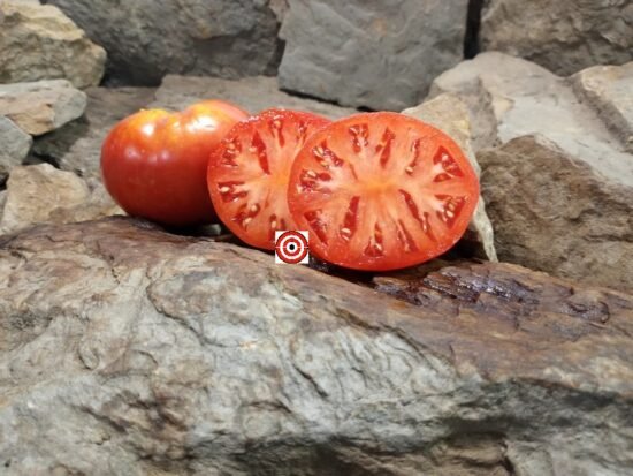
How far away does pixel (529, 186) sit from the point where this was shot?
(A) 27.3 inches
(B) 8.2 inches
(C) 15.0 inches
(A)
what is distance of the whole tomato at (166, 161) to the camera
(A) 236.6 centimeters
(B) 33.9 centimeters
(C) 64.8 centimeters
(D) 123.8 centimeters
(C)
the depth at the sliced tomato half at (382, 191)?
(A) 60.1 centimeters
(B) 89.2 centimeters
(A)
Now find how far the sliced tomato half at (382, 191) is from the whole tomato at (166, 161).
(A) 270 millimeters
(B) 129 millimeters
(B)
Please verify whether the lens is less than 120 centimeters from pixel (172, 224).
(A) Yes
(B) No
(A)
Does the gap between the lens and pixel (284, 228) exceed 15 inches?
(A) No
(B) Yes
(B)
